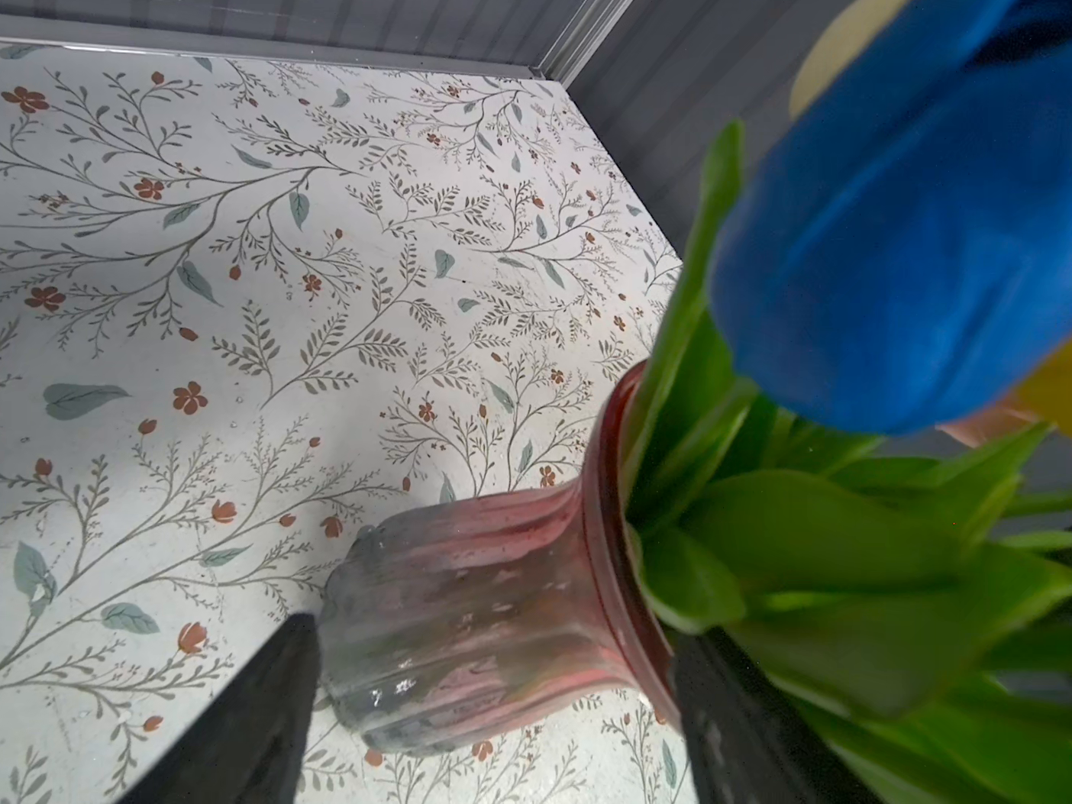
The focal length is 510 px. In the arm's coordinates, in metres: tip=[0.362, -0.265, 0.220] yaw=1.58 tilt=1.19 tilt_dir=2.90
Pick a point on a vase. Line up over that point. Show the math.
Vase: at (487, 615)
Going straight down, the gripper lands at: (257, 707)
Error right in the image ≈ 0.040 m
Error up in the image ≈ 0.019 m
Image right, in the arm's axes = (cos(yaw), sin(yaw)) = (cos(1.58), sin(1.58)) = (-0.009, 1.000)
Image up, in the arm's axes = (-sin(yaw), cos(yaw)) = (-1.000, -0.009)
Move = error right × image right + error up × image up = 0.040 × (-0.009, 1.000) + 0.019 × (-1.000, -0.009) = (-0.019, 0.040) m
New position = tip + move = (0.362, -0.265) + (-0.019, 0.040) = (0.343, -0.225) m
Distance to move = √((-0.019)² + 0.040²) = 0.044 m
Lined up to begin with (within 0.02 m)? 0.044 ≥ 0.02, so no
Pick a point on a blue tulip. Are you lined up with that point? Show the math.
Blue tulip: at (970, 195)
Going straight down, the gripper lands at: (257, 707)
Error right in the image ≈ -0.010 m (as if seen from straight overhead; perspective puts the point's pixel right of the landing spot)
Error up in the image ≈ 0.017 m
Image right, in the arm's axes = (cos(yaw), sin(yaw)) = (cos(1.58), sin(1.58)) = (-0.009, 1.000)
Image up, in the arm's axes = (-sin(yaw), cos(yaw)) = (-1.000, -0.009)
Move = error right × image right + error up × image up = -0.010 × (-0.009, 1.000) + 0.017 × (-1.000, -0.009) = (-0.017, -0.010) m
New position = tip + move = (0.362, -0.265) + (-0.017, -0.010) = (0.345, -0.275) m
Distance to move = √((-0.017)² + (-0.010)²) = 0.01972 m
Lined up (within 0.02 m)? 0.01972 < 0.02, so yes
